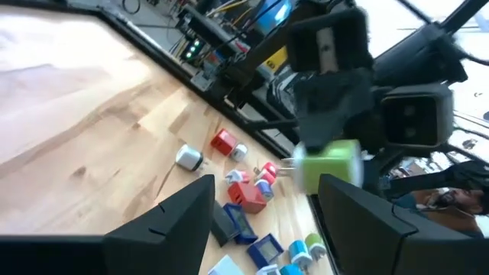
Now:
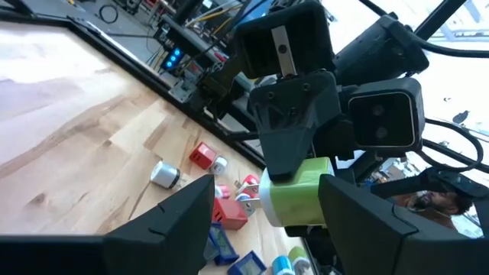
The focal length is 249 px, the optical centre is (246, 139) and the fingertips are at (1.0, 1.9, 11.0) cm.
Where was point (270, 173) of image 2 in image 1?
[306, 144]
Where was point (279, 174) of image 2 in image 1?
[314, 146]
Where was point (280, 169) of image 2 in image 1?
[315, 143]
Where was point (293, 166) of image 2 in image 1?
[325, 143]
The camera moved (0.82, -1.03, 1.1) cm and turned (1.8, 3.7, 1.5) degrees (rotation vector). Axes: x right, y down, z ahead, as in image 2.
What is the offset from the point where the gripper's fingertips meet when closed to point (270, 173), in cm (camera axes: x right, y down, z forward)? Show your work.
Match in image 1: (306, 144)
Lens distortion: small
With the camera's turn undone = (306, 144) rotated by (-1.8, -3.7, -1.5) degrees = (289, 150)
Parallax in y = 150 - 173 = -23 px
Pixels from centre = 150 - 139 = 11 px
Depth = (focal length * move down - pixels from centre * move ahead) / parallax = (249 * (-1.03) - 11 * 1.1) / (-23) = (-256.47 - 12.1) / (-23) = -268.57 / (-23) = 11.7 cm
Right of the camera = (x - centre x) * depth / focal length = (270 - 246) * 11.7 / 249 = 1.1 cm
Down from the camera = (y - centre y) * depth / focal length = (173 - 139) * 11.7 / 249 = 1.6 cm
From the fingertips = (right, down, depth) - fingertips = (1.1, 1.6, 11.7) - (1.0, 1.9, 11.0) = (0.1, -0.3, 0.7) cm
Is that point where the fingertips would close? maybe
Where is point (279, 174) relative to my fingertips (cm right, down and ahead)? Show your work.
Match in image 1: (314, 146)
Lens distortion: small
With the camera's turn undone = (314, 146) rotated by (-1.8, -3.7, -1.5) degrees = (297, 152)
Parallax in y = 152 - 174 = -22 px
Pixels from centre = 152 - 139 = 13 px
Depth = (focal length * move down - pixels from centre * move ahead) / parallax = (249 * (-1.03) - 13 * 1.1) / (-22) = (-256.47 - 14.3) / (-22) = -270.77 / (-22) = 12.3 cm
Right of the camera = (x - centre x) * depth / focal length = (279 - 246) * 12.3 / 249 = 1.6 cm
Down from the camera = (y - centre y) * depth / focal length = (174 - 139) * 12.3 / 249 = 1.7 cm
From the fingertips = (right, down, depth) - fingertips = (1.6, 1.7, 12.3) - (1.0, 1.9, 11.0) = (0.6, -0.2, 1.3) cm
Is that point where the fingertips would close? maybe
